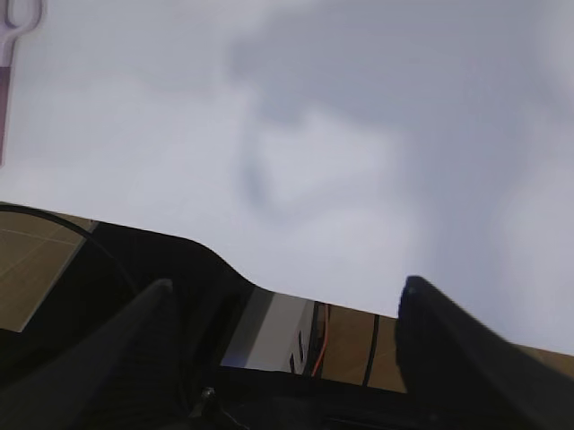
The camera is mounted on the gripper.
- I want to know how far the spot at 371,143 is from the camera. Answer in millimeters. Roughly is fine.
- 252 mm
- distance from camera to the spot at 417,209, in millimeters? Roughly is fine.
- 258 mm
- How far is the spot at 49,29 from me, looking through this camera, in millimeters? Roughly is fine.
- 261 mm
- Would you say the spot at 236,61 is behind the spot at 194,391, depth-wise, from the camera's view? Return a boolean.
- False
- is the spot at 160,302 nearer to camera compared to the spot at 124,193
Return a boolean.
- True
